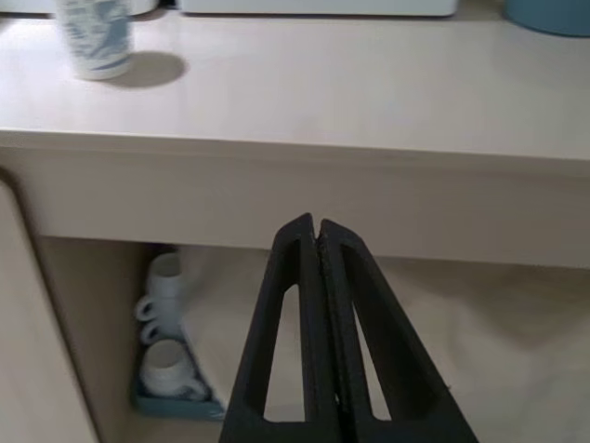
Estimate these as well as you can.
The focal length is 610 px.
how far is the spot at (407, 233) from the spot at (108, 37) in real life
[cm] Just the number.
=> 27.9
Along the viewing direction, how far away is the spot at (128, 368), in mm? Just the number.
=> 781
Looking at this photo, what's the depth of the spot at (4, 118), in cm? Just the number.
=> 44.2
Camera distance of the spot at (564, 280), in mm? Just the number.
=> 695
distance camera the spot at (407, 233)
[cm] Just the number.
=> 46.8
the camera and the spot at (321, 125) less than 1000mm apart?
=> Yes
